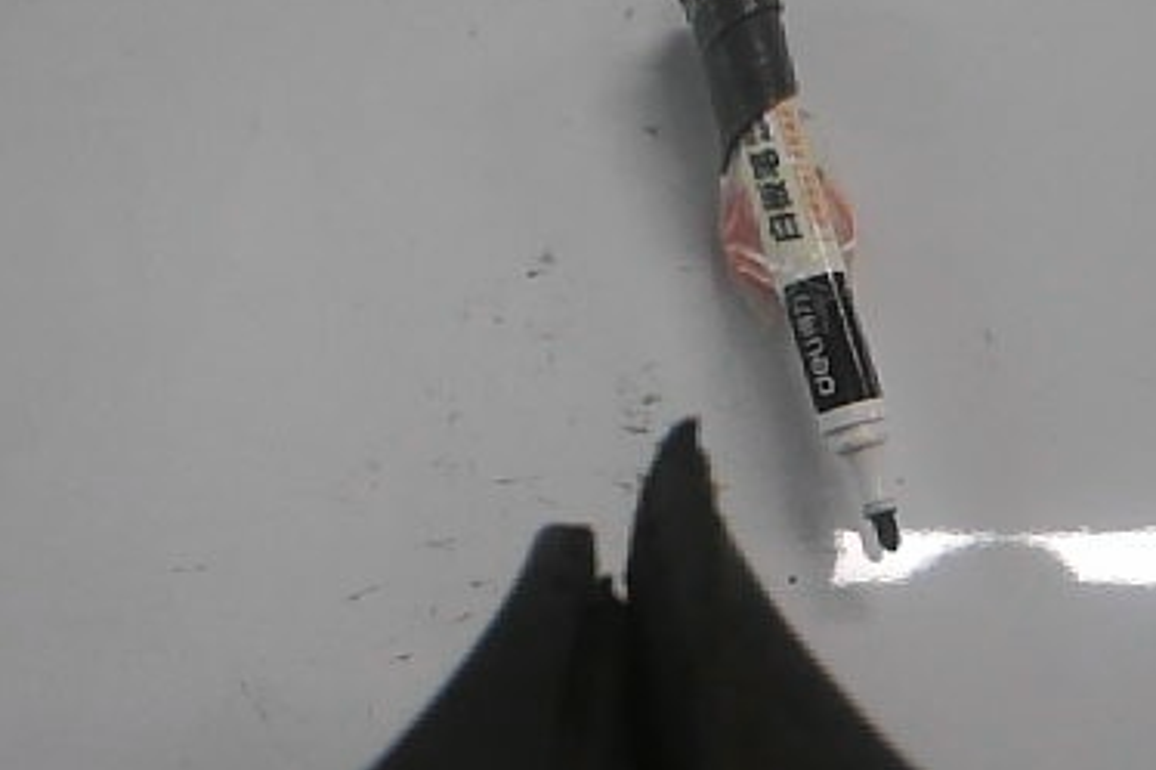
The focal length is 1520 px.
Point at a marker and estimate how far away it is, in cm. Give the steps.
Position in the image: (783, 214)
Edges: (727, 257), (850, 230)
Size in the image = sqrt((850 - 727)^2 + (257 - 230)^2) = 126 px
Actual size ≈ 2.8 cm
Depth = focal length * actual size / size in the image = 1520 * 2.8 / 126 = 33.8 cm
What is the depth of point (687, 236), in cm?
34.7
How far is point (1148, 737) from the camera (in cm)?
31.6
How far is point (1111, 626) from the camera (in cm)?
32.2
